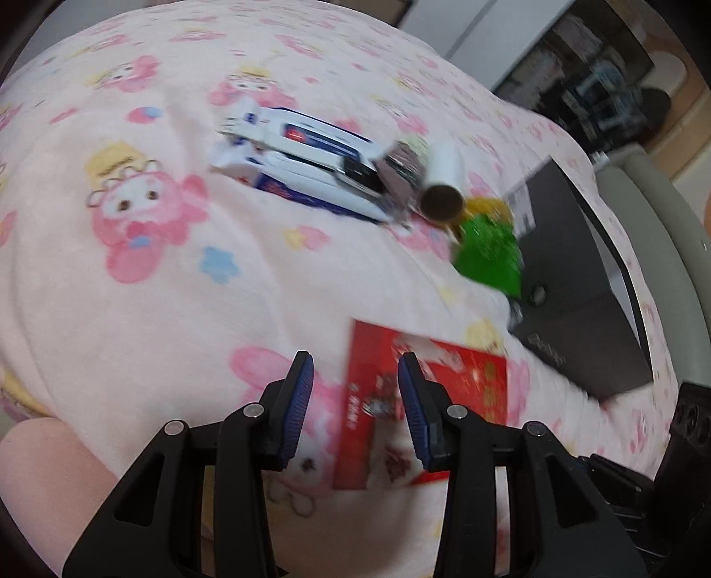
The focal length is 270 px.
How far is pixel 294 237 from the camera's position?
15.3 centimetres

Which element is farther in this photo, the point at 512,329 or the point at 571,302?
the point at 512,329

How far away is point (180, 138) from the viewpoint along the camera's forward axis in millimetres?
144

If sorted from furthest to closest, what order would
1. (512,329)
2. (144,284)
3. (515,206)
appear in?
1. (515,206)
2. (512,329)
3. (144,284)

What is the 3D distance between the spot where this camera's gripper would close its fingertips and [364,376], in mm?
12

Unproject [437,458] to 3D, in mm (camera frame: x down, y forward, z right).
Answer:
(47, 63, 23)

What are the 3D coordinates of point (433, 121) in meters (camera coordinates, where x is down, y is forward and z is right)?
(-0.260, 0.352, 0.124)

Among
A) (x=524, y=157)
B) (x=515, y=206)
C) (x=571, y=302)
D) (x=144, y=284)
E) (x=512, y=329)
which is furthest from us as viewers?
(x=524, y=157)

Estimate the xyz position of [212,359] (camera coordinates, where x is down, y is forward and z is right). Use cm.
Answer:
(2.9, 10.3, -6.0)

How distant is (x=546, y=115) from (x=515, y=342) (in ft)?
7.027

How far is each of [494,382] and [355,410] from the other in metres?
0.115

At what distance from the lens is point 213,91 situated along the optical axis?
0.573 feet

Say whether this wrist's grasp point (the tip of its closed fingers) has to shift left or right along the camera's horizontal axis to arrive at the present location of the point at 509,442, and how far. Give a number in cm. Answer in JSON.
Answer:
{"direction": "right", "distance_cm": 4.8}

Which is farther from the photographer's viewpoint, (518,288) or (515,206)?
(515,206)

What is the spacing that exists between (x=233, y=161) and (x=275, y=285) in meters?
0.089

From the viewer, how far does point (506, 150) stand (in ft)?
1.547

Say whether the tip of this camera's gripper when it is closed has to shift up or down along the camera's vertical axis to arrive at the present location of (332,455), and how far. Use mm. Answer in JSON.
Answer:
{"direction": "down", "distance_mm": 42}

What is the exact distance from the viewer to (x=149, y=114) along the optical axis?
0.137 metres

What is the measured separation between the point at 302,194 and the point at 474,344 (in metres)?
0.159

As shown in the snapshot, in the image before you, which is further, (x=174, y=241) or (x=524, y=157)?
(x=524, y=157)

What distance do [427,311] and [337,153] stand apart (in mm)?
140

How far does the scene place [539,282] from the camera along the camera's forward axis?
0.730ft

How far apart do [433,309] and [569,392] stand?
228mm

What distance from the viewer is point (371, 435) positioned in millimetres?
124

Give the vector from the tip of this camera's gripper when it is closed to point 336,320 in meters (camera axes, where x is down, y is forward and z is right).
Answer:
(-0.019, 0.011, -0.009)

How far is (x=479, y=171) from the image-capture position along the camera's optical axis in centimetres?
32.5

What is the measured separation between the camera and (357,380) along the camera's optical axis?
133 mm
